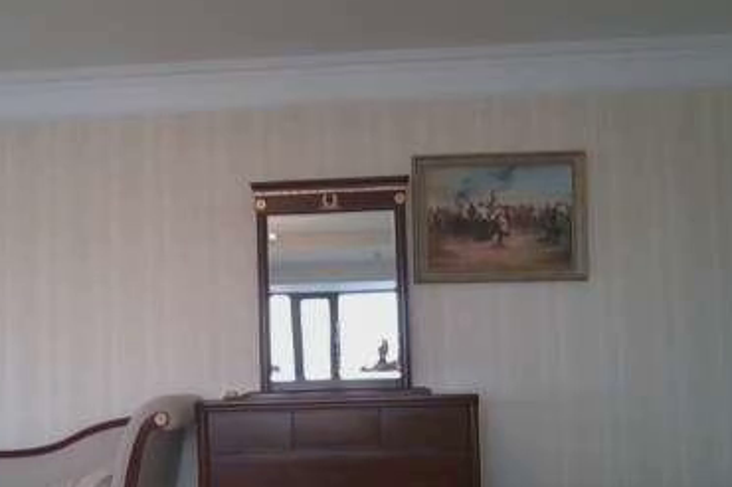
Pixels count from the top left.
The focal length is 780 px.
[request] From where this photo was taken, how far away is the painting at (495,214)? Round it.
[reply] Around 355 cm
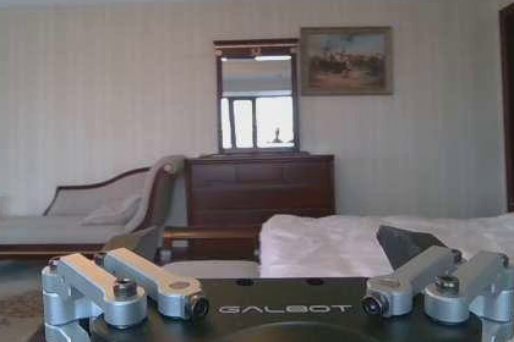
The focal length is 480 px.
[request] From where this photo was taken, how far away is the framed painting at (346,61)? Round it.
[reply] Around 411 cm
